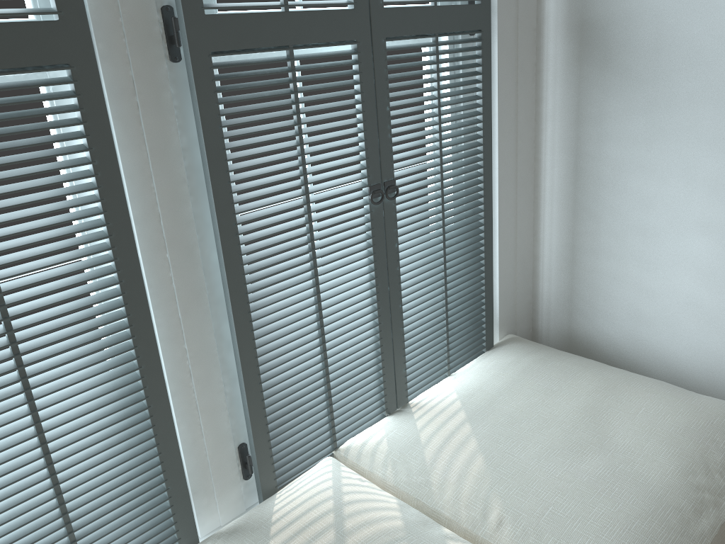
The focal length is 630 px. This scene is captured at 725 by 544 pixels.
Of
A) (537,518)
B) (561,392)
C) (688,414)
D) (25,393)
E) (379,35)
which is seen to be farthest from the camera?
(561,392)

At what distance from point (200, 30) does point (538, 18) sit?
3.53 feet

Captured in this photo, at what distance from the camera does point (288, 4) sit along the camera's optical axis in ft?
3.81

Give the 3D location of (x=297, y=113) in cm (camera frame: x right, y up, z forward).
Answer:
(-13, 31, 123)

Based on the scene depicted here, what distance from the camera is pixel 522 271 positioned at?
197 centimetres

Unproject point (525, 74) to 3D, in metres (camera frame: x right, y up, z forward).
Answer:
(0.46, 0.56, 1.77)

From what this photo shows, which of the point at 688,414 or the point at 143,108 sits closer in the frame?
the point at 143,108

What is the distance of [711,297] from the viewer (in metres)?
1.63

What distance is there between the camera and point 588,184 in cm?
179

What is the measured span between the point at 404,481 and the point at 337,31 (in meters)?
0.95

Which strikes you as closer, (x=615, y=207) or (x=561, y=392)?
(x=561, y=392)

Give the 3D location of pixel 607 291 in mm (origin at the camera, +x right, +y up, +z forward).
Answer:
(720, -57, 1843)

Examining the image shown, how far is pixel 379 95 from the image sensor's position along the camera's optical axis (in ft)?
4.49

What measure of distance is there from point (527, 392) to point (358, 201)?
65 centimetres

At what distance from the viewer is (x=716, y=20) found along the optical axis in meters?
1.44

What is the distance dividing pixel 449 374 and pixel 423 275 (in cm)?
33

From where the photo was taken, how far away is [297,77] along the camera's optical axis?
1.22 meters

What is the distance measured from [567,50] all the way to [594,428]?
1.00m

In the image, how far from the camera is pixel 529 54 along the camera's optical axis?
1.76m

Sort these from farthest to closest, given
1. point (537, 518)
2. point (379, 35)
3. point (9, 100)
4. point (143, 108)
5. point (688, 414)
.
point (688, 414) > point (379, 35) > point (537, 518) > point (143, 108) > point (9, 100)

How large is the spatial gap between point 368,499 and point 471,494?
21cm

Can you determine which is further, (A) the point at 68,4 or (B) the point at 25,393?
(B) the point at 25,393

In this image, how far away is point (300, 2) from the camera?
119 cm
